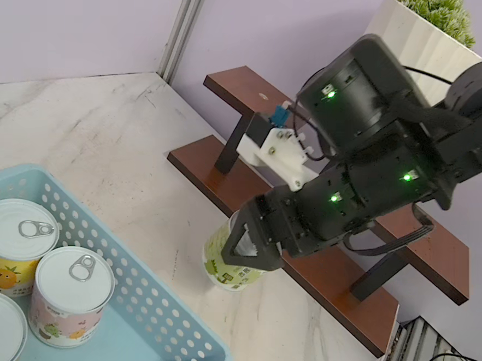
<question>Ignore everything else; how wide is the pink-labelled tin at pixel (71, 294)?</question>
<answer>I'd estimate 7 cm.</answer>
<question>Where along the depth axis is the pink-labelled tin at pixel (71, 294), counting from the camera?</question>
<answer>Close to 35 cm.</answer>
